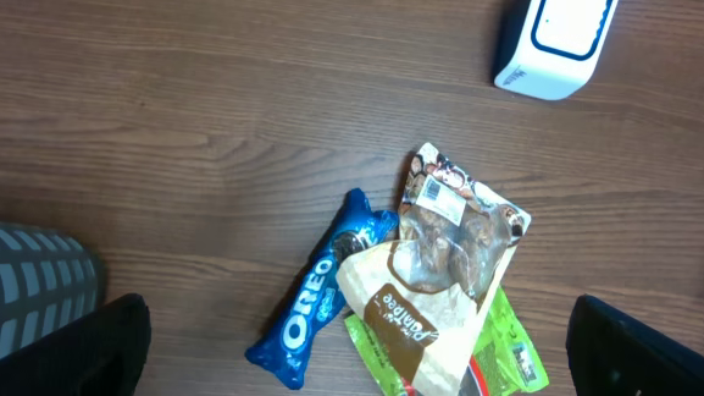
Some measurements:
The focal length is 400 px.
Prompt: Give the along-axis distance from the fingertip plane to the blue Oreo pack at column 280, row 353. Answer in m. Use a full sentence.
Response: Moving straight along its axis, the tool tip reaches the level of the blue Oreo pack at column 280, row 353 after 0.183 m.

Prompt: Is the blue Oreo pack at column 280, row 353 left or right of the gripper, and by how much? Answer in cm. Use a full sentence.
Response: Seen from the wrist camera, the blue Oreo pack at column 280, row 353 is offset from the fingertips by 6.7 cm left.

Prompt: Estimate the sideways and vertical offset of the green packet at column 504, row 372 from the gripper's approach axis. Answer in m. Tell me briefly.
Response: Go 0.155 m right and 0.284 m down.

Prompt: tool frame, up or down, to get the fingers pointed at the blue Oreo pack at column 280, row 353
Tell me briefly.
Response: The gripper should go down.

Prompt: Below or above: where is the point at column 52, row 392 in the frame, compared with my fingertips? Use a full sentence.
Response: In the frame, the point at column 52, row 392 is below the fingertips.

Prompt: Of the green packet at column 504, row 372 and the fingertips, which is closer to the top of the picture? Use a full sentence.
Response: The fingertips are nearer the top of the picture than the green packet at column 504, row 372.

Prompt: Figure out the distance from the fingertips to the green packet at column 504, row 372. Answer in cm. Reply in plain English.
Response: Straight-line range from the fingertips to the green packet at column 504, row 372: 38.3 cm.

